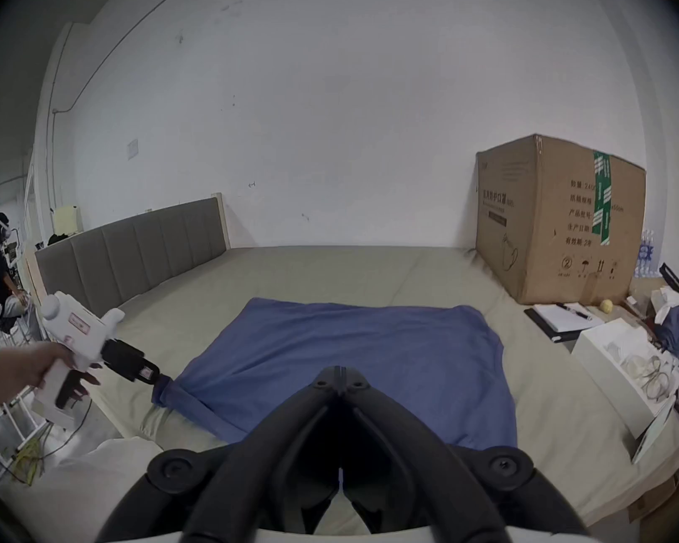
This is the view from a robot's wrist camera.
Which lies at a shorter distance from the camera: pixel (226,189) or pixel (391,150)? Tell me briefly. Between pixel (226,189) and pixel (391,150), the one that comes first in depth is pixel (391,150).
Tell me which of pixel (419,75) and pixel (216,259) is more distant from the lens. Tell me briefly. For pixel (419,75) versus pixel (216,259), the deeper object is pixel (216,259).
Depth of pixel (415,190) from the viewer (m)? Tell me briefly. Pixel (415,190) appears at a camera distance of 1.13 meters.
